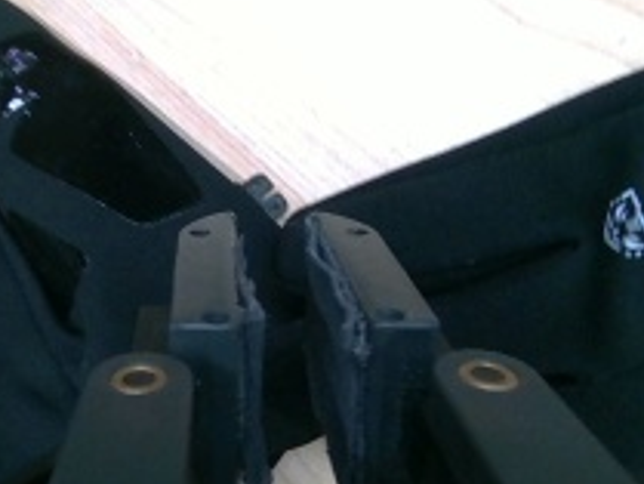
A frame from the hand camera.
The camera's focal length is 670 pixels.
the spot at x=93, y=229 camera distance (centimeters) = 13.5
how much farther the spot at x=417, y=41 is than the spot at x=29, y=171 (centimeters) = 3.1
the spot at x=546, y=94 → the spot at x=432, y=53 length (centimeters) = 2.8
